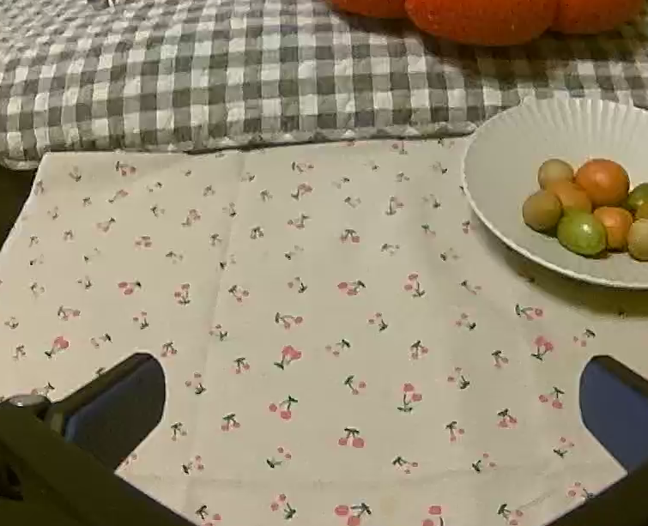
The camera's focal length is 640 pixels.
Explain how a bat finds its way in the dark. Many bats make high-pitched calls and listen for the echoes that bounce back.
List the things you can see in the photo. There is a cherry-print cloth, a grey and white checked quilted cloth, a pale plate of small round green and orange fruits, some larger orange objects at the top edge, and two dark gripper fingers.
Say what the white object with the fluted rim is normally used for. It is normally used for holding or serving food.
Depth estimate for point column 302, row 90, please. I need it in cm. 52.4cm.
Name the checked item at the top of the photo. A grey and white quilted cloth.
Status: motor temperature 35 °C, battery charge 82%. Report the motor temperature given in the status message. 35 °C
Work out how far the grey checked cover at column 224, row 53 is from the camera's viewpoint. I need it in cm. 53.8cm.
